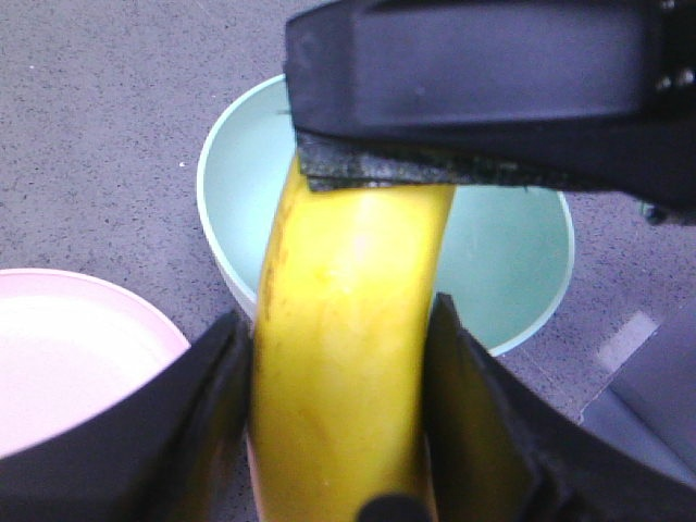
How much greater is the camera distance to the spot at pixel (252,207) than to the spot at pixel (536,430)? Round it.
24 cm
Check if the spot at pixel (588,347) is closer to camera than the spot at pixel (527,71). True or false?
false
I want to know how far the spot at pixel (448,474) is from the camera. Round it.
10 cm
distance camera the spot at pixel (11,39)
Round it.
42 cm
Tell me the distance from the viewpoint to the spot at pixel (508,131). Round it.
9 cm
